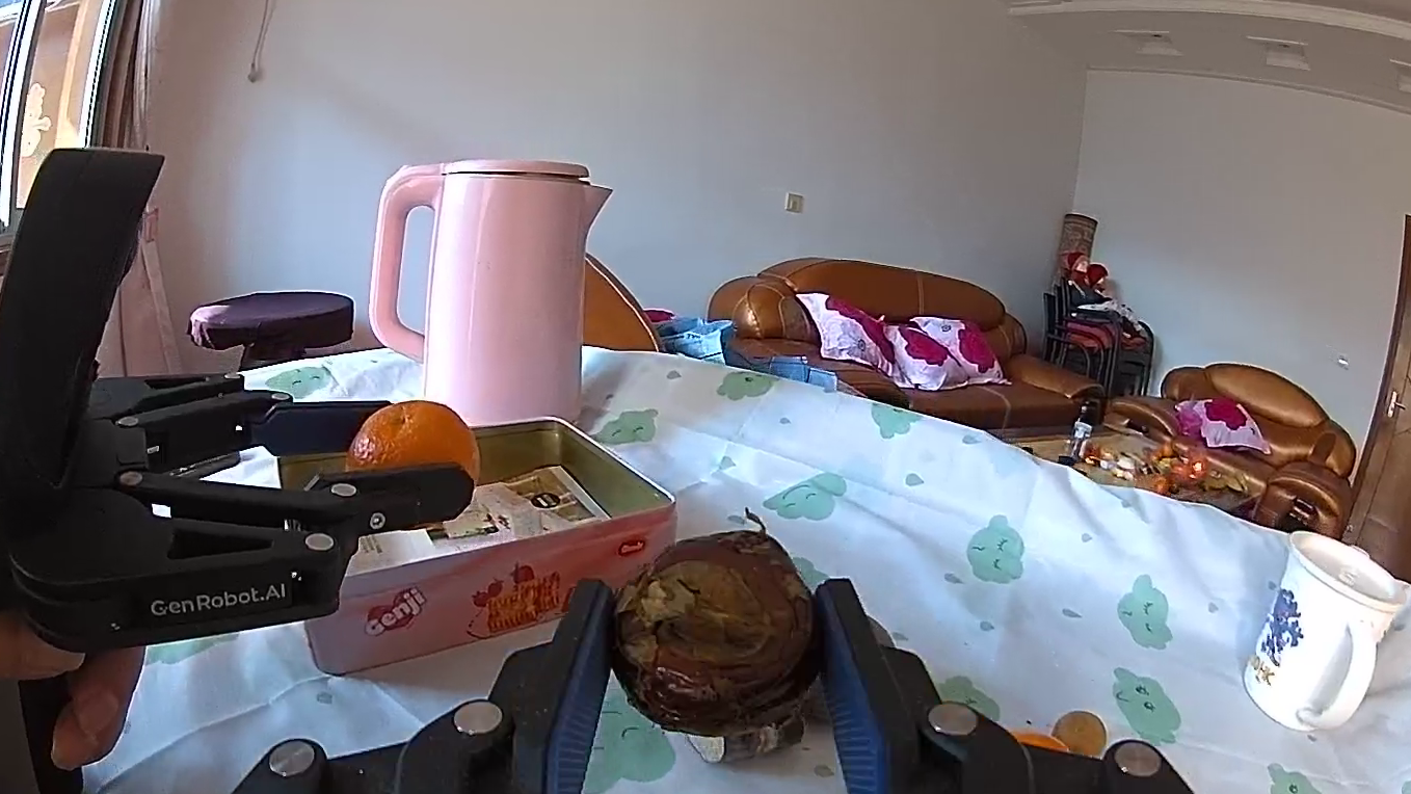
Prompt: Edge to edge, how wide is the dark brown wrinkled fruit at [715, 636]?
Response: 3.5 centimeters

Prompt: Distance between the cloth at [1044, 589] and the orange at [416, 430] please
Response: 38.3 centimeters

Prompt: Estimate depth: the cloth at [1044, 589].
Response: 37.6 centimeters

Prompt: Compute the norm of the vector from the dark brown wrinkled fruit at [715, 636] to the kettle at [496, 346].
Response: 41.5 centimeters

Prompt: Compare the kettle at [496, 346] with the dark brown wrinkled fruit at [715, 636]: which one is closer to the camera?
Response: The dark brown wrinkled fruit

Prompt: Estimate the camera's range to the orange at [416, 430].
Response: 18.9 centimeters

